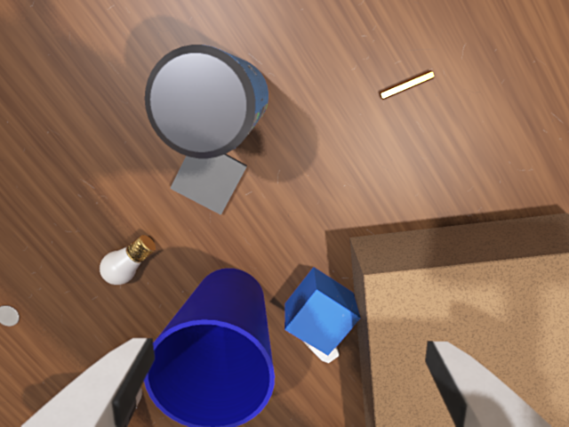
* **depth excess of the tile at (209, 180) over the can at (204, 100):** 14 centimetres.
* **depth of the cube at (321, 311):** 34 centimetres.
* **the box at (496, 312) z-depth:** 30 centimetres.
